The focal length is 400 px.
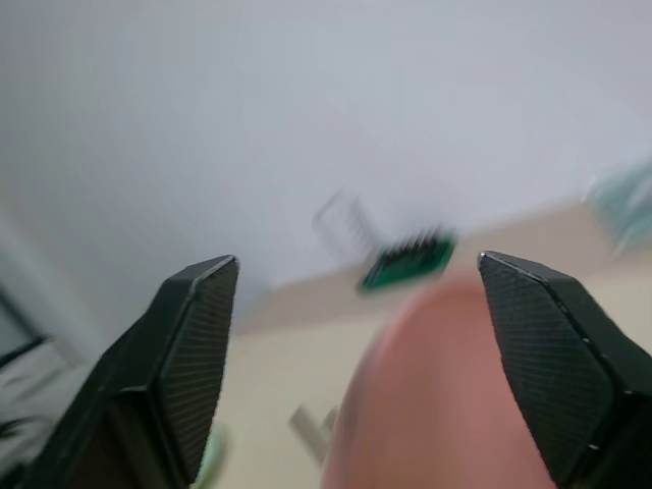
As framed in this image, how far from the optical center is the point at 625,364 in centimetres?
5.9

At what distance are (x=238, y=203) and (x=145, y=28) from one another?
0.388 m

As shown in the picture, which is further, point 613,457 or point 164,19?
point 164,19

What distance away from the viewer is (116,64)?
0.846m

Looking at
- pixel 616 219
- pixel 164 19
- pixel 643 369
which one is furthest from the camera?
pixel 164 19

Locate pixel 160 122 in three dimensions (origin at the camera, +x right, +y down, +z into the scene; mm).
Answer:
(-350, -266, 874)

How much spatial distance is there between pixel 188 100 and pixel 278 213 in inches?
11.49

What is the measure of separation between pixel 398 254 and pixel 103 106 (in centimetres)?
76.1

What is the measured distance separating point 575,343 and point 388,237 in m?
0.703

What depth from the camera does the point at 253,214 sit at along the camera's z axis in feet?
2.920

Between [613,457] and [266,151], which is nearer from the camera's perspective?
[613,457]

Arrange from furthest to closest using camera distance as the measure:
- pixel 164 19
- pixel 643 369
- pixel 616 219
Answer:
1. pixel 164 19
2. pixel 616 219
3. pixel 643 369

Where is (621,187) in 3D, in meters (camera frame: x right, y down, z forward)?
(0.345, -0.065, 0.455)

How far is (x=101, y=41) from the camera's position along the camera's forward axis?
2.740 ft

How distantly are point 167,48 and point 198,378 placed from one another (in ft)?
2.832

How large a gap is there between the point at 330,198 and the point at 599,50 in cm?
46.1

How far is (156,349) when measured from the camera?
0.199 feet

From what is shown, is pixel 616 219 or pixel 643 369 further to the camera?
pixel 616 219

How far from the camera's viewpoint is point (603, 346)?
61 mm

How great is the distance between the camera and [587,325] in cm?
6.5

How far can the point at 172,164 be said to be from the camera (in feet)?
3.037

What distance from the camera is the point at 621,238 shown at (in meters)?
0.410

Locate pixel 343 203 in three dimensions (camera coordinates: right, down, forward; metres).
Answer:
(0.043, -0.077, 0.753)
